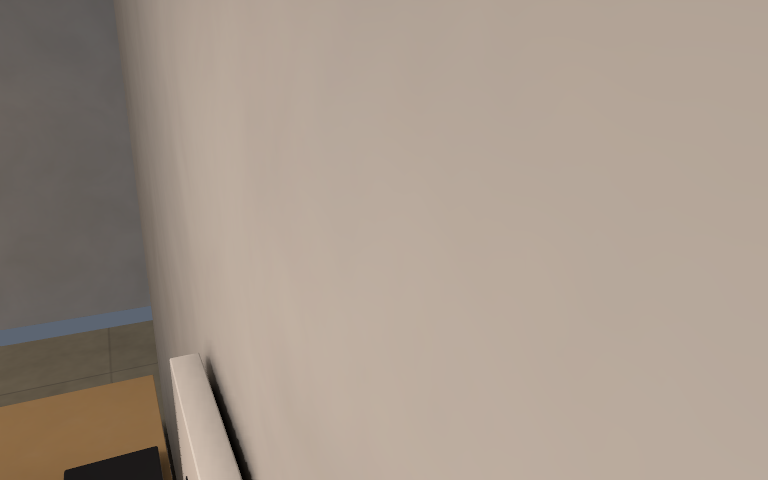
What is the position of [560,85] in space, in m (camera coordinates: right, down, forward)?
(0.035, -0.030, 0.108)

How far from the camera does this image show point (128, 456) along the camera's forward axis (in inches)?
38.26

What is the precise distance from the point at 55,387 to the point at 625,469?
3056mm

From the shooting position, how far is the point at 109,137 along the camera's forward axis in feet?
9.985

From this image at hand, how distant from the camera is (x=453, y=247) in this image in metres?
0.150

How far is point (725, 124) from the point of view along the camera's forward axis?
3.15 inches

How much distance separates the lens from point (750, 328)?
0.264 feet

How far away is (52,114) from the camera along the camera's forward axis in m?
2.890

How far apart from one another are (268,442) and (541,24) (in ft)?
1.241

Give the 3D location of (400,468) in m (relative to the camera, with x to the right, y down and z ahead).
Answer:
(0.006, 0.083, 0.200)

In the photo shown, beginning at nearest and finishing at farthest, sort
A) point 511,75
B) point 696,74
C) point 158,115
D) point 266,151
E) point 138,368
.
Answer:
point 696,74, point 511,75, point 266,151, point 158,115, point 138,368

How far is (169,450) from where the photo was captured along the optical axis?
2240mm

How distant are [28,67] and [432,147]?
130.08 inches

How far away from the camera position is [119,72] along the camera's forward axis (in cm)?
296.7

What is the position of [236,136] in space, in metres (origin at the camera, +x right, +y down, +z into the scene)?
(-0.102, -0.071, 0.379)

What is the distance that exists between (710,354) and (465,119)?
0.077m

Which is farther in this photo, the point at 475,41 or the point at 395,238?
the point at 395,238

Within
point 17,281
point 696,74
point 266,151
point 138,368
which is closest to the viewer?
point 696,74

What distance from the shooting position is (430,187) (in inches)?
6.16

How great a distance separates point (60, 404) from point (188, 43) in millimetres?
970

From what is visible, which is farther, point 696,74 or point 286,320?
point 286,320

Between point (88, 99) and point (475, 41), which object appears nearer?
point (475, 41)

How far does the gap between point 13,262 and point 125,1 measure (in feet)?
7.760
